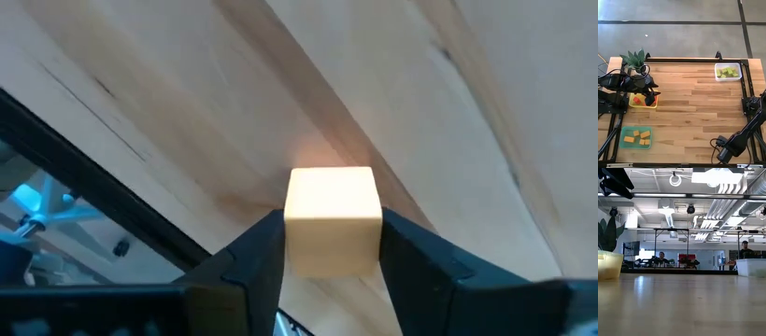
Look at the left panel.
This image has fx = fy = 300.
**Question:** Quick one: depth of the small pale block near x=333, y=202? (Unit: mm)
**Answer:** 97mm.

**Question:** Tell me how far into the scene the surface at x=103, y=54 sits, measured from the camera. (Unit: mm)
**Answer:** 105mm.

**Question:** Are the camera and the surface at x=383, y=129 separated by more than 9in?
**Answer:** No.

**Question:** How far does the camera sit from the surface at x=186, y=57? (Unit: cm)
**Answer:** 10.4cm.

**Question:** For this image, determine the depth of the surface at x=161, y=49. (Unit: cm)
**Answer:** 10.3cm.

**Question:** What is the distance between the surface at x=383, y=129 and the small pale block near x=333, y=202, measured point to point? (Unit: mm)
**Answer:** 36mm.

